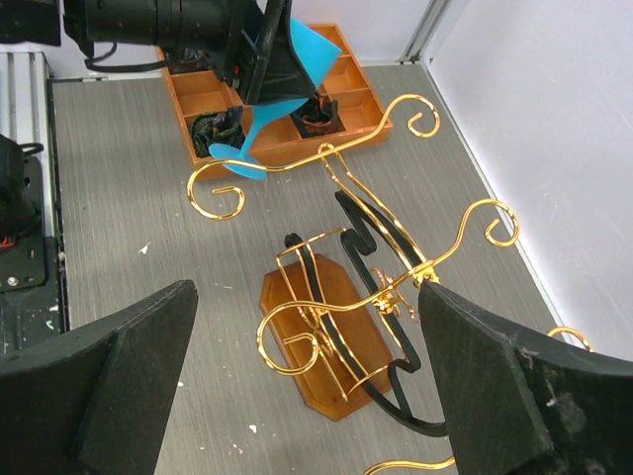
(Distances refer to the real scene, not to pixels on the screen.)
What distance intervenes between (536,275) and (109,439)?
2.376 ft

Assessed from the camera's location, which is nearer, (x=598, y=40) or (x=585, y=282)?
(x=598, y=40)

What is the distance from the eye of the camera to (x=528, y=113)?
0.64 metres

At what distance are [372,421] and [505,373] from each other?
0.48 meters

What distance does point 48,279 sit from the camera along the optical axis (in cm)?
49.4

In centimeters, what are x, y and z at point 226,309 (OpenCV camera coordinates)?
(-11.6, 9.2, 53.1)

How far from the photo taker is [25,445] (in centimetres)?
6.4

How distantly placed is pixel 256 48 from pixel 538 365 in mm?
327

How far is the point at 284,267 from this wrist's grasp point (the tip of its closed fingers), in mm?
420

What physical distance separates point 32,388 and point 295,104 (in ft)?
1.26

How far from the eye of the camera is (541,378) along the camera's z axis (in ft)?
0.23

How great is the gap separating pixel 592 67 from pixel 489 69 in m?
0.19

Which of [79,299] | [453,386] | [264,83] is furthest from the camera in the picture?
[79,299]

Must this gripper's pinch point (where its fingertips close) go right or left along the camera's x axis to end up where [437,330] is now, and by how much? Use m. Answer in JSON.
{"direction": "right", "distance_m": 0.044}

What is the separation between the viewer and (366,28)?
2.576 feet

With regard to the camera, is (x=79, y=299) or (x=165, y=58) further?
(x=165, y=58)

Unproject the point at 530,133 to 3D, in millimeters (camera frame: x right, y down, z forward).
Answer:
(368, -182, 646)

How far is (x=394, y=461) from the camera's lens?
0.49m

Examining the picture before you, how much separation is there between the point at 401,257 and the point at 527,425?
0.712ft

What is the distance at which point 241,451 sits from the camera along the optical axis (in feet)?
1.52

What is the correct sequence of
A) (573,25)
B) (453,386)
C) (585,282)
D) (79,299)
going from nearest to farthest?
(453,386) < (79,299) < (573,25) < (585,282)

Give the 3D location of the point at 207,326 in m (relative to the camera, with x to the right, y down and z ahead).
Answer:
(-0.138, 0.112, 0.516)

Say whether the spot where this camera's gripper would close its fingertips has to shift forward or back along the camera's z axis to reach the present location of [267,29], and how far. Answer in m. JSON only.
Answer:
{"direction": "forward", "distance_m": 0.161}

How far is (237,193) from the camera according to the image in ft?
1.99

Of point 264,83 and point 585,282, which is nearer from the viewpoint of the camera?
point 264,83

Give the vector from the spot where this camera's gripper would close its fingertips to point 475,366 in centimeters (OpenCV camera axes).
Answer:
(4.4, 1.4, -5.1)

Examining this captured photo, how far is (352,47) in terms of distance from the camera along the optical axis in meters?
0.82
